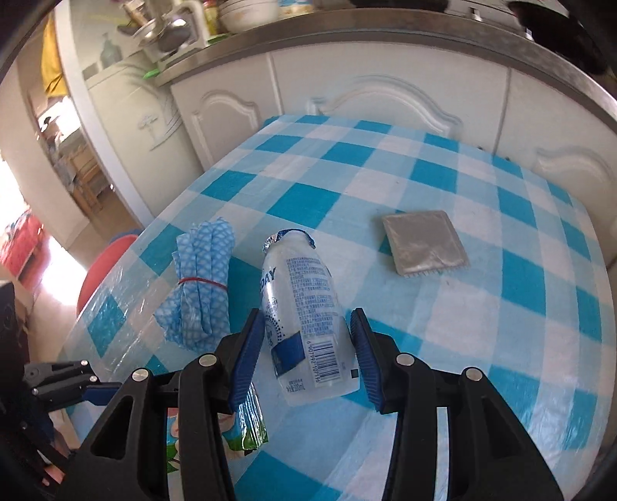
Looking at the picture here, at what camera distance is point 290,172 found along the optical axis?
0.272 metres

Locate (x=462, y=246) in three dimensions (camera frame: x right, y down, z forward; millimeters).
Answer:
(125, -7, 167)

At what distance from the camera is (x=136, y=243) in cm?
23.9

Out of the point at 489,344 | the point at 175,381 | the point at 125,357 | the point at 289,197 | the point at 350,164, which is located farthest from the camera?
the point at 350,164

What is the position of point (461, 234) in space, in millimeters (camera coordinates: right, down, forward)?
(138, -19, 185)

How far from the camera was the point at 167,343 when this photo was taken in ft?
0.513

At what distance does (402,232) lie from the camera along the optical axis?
184 mm

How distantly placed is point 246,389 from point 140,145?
0.831 meters

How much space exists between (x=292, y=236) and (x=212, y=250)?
0.065m

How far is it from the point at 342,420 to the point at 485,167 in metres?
0.341

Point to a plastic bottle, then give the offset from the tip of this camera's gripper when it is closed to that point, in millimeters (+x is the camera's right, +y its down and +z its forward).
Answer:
(304, 320), offset (-4, -8, -27)

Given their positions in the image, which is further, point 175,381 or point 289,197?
point 289,197

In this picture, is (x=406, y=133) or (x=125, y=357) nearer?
(x=125, y=357)

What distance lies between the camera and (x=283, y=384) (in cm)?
9.8

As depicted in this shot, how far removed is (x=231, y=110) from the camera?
48.3 cm

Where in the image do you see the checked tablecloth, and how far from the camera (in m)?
(481, 200), 0.209 m

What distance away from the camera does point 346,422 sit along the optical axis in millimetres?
114

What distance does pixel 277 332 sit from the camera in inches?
4.10

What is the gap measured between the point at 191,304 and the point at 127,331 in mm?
106
